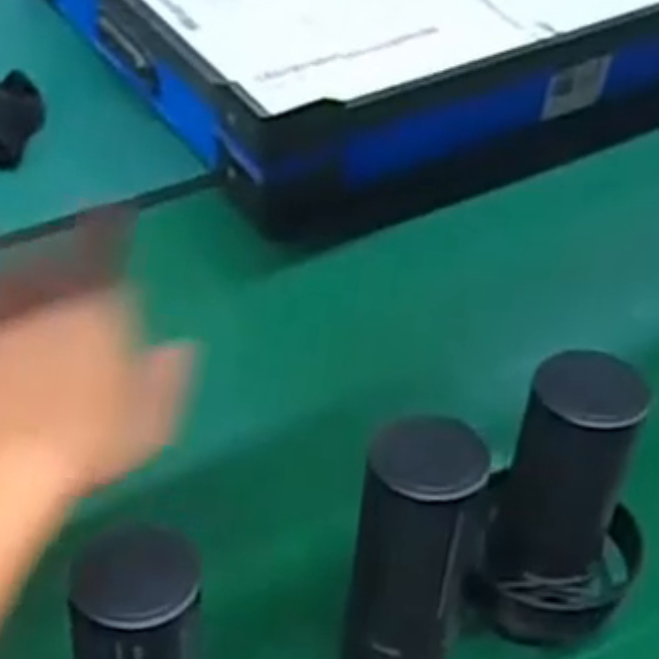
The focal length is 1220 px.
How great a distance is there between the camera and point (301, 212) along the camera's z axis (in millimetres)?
914

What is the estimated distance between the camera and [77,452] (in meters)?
0.388

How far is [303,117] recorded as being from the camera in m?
0.876

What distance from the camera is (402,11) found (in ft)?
3.760

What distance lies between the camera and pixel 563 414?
57.0cm

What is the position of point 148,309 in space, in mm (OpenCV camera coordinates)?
(-129, -14, 863)

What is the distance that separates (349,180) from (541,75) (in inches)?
7.25

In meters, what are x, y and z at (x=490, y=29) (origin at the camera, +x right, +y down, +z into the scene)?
(0.143, -0.268, 1.130)

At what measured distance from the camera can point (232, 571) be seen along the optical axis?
2.190 feet

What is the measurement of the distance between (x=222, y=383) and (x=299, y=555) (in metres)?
0.182

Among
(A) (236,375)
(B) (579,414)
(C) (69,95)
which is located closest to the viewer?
(B) (579,414)

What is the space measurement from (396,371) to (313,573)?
0.200 meters

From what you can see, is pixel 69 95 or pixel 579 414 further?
pixel 69 95

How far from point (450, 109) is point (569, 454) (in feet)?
1.469

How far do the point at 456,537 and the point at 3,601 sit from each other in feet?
0.793

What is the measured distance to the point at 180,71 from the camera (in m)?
0.934

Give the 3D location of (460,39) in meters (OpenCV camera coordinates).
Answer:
(0.114, -0.255, 1.110)

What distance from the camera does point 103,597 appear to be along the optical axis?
486 mm

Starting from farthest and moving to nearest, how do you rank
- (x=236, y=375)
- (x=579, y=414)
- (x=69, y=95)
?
1. (x=69, y=95)
2. (x=236, y=375)
3. (x=579, y=414)

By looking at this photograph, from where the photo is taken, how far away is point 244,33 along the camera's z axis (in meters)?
1.085

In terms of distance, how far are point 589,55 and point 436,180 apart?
157 millimetres
